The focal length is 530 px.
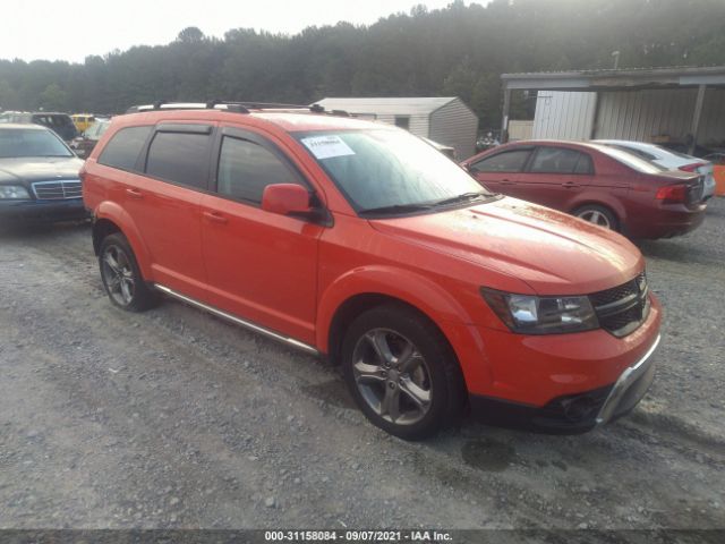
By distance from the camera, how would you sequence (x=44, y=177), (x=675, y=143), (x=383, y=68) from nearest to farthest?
(x=44, y=177) < (x=675, y=143) < (x=383, y=68)

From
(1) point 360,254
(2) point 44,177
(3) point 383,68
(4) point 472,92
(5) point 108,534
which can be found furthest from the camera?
(3) point 383,68

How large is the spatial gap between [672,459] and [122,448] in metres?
3.04

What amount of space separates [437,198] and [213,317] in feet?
8.06

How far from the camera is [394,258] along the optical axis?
2824 mm

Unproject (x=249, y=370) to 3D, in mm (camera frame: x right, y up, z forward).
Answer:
(-822, -715, 3871)

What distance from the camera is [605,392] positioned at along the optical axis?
2504 millimetres

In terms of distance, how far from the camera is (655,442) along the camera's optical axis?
3.09 meters

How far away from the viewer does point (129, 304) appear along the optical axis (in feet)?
16.0

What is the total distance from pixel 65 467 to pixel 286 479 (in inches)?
45.8

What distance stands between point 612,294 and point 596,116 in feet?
79.8

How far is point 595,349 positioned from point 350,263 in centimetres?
133

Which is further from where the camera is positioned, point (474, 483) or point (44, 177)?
point (44, 177)

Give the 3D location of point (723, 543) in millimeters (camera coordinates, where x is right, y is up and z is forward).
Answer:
(1601, -1204, 2355)

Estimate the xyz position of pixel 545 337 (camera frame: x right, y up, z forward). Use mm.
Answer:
(848, -302, 2459)

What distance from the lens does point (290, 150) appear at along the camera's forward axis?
3365 mm

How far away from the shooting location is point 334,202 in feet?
10.3

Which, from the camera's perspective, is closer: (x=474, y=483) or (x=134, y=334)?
(x=474, y=483)

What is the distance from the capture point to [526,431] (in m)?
2.63

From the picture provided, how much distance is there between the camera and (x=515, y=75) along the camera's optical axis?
59.0 ft

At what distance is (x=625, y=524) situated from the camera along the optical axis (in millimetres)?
2457

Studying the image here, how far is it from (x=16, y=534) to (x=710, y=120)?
96.4ft
